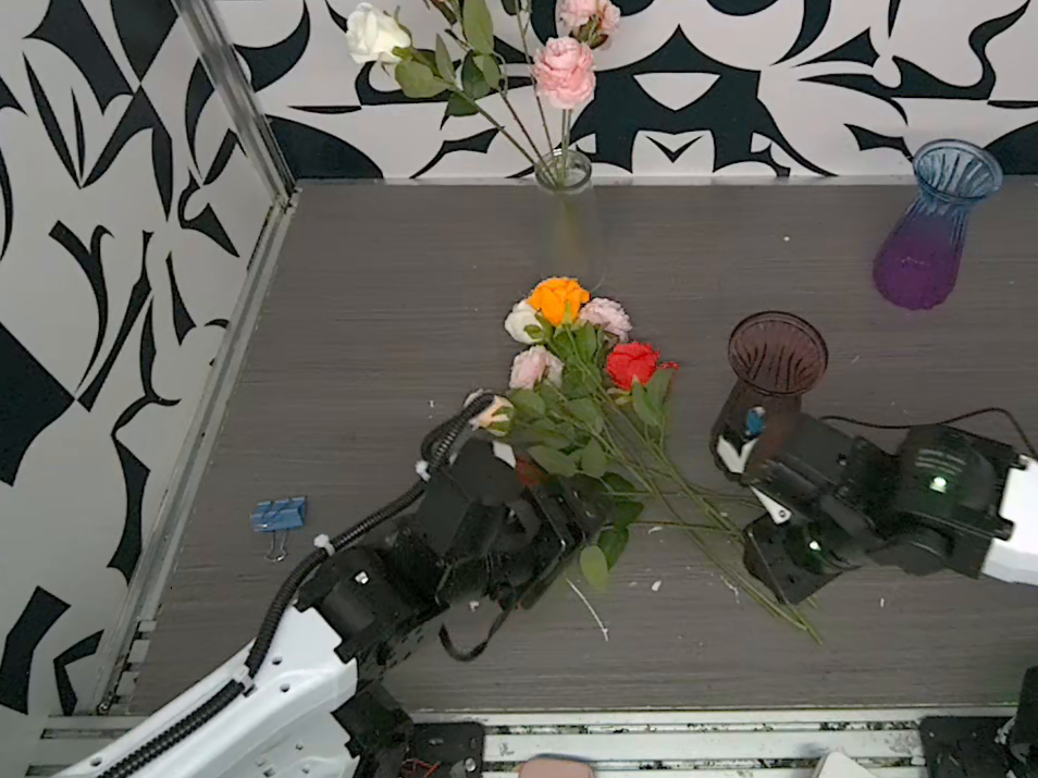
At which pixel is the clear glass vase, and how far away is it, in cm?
(561, 170), 99.9 cm
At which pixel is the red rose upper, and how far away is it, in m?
(631, 365), 0.978 m
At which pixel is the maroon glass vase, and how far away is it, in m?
(775, 357), 0.838 m
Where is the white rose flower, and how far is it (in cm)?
(374, 34), 76.6 cm
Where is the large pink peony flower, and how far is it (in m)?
(564, 68), 0.881 m
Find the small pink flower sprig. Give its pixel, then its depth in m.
(589, 12), 0.936 m
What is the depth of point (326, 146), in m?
1.246
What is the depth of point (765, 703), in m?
0.791
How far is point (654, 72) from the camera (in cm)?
113.0
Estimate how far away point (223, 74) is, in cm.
110.6
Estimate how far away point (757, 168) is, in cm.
127.1
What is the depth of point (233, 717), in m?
0.489
